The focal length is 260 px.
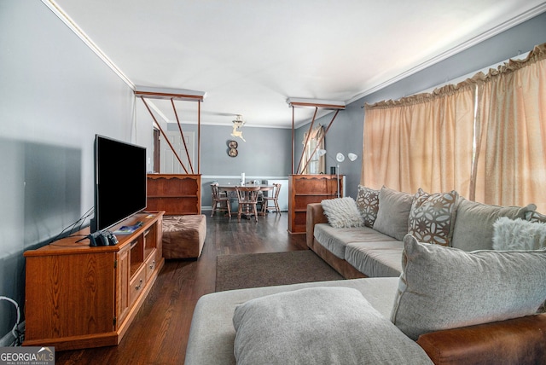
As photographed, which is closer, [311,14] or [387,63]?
[311,14]

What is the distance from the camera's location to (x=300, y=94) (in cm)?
438

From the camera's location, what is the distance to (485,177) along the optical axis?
2.29 metres

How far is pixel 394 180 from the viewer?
3.51m

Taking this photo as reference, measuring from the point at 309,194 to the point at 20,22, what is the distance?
157 inches

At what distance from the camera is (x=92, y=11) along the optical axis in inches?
84.4

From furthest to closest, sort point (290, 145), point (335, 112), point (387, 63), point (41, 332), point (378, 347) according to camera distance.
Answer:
point (290, 145) → point (335, 112) → point (387, 63) → point (41, 332) → point (378, 347)

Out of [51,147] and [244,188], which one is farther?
[244,188]

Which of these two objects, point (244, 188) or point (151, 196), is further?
point (244, 188)

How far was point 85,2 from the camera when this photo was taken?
2.02 metres

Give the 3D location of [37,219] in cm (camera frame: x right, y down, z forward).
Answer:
(-174, 27, 189)

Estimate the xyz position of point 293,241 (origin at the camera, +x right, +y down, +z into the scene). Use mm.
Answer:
(320, 945, 4082)

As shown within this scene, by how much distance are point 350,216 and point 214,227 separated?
9.40 ft

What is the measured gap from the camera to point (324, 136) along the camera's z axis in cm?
575

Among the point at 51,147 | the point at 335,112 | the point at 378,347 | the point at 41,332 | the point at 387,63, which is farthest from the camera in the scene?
the point at 335,112

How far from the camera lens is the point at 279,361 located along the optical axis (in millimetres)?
599

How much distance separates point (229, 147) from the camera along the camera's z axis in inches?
299

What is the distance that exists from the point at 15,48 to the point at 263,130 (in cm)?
631

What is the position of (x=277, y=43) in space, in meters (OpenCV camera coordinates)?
(0.05, -1.43, 2.63)

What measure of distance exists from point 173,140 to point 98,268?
17.7ft

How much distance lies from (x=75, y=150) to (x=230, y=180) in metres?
5.28

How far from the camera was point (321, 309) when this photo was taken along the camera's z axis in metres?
0.75

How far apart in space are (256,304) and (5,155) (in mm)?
1895
